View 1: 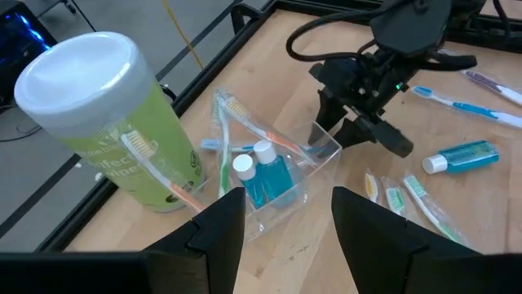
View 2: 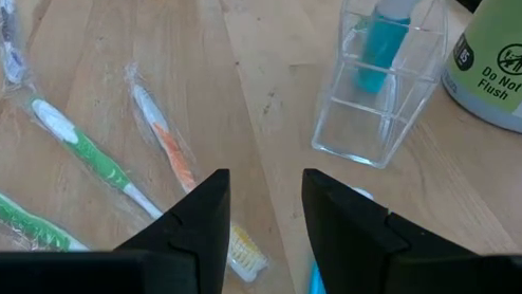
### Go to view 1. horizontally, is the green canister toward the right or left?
Left

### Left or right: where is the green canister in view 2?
Right

